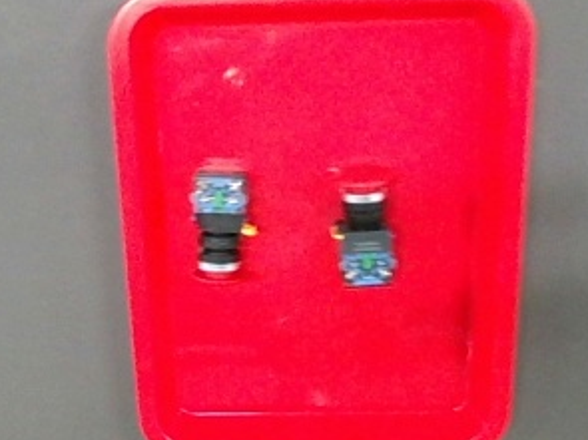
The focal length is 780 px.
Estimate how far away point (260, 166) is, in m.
0.532
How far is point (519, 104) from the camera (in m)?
0.497
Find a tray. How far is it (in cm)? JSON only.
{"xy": [321, 82], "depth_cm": 51.5}
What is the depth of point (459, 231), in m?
0.541
